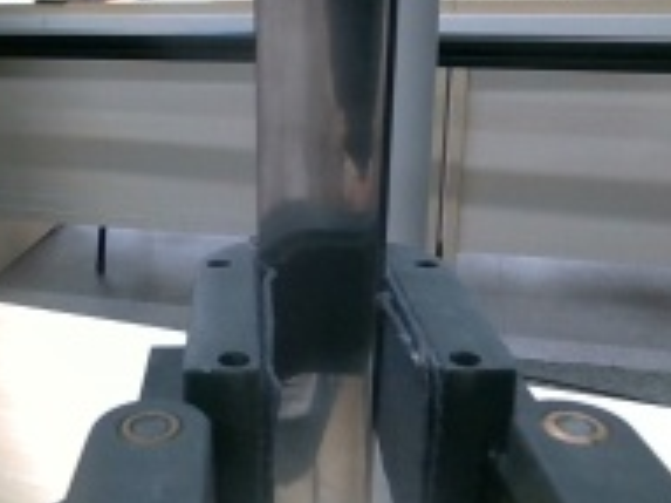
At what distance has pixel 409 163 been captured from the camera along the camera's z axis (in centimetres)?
14.4

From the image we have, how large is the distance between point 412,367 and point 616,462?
0.022 metres

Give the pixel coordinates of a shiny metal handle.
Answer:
[321,156]

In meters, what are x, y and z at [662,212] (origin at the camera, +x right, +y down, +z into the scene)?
(0.585, -0.070, 1.458)

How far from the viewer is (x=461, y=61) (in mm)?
1044

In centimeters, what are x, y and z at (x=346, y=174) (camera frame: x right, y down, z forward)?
(0.1, -0.9, 9.2)

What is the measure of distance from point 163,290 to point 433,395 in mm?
1879

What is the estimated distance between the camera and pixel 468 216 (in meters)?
1.539

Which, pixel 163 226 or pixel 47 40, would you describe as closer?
pixel 47 40

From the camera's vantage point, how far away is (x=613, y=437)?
74 mm

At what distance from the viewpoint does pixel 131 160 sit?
1610 mm

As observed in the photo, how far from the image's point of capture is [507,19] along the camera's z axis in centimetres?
131.8

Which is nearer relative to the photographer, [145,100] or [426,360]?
[426,360]

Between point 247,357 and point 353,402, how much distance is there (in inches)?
0.82

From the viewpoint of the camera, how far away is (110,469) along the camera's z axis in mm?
65

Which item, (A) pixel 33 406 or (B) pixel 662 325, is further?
(B) pixel 662 325

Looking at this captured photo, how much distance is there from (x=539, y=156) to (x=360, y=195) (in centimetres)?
142.9

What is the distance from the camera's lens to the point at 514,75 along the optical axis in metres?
1.410
